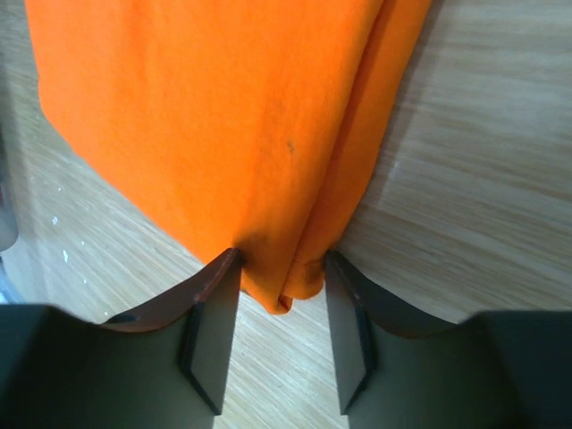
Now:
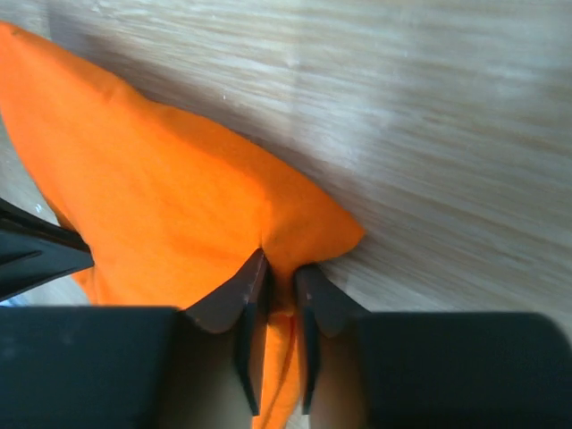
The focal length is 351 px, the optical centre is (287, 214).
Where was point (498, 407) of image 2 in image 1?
on the gripper
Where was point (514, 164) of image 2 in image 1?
[425, 176]
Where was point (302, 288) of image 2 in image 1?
on the gripper
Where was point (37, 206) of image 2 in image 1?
[54, 218]
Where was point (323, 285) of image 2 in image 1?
on the gripper
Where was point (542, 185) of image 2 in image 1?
[446, 193]
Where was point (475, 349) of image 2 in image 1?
on the gripper
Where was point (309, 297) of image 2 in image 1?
on the gripper
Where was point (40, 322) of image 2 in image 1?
on the gripper
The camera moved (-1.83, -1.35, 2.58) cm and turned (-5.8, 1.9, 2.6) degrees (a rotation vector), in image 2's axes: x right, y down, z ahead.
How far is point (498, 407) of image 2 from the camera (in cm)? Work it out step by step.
Match in image 1: it moves with the camera, so can't triangulate
Estimated depth ≈ 2.9 cm
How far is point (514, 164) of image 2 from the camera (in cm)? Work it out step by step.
Match in image 1: (425, 176)
Lens distortion: small
Without the rotation = (425, 176) rotated by (5.8, -1.9, -2.6) degrees = (411, 134)
Shift in x = 411 - 514 = -103 px
Pixels from centre = 411 - 287 = 124 px
Depth = (focal length * move right - pixels from centre * move ahead) / shift = (351 * (-1.83) - 124 * 2.58) / (-103) = (-642.33 - 319.92) / (-103) = -962.25 / (-103) = 9.3 cm
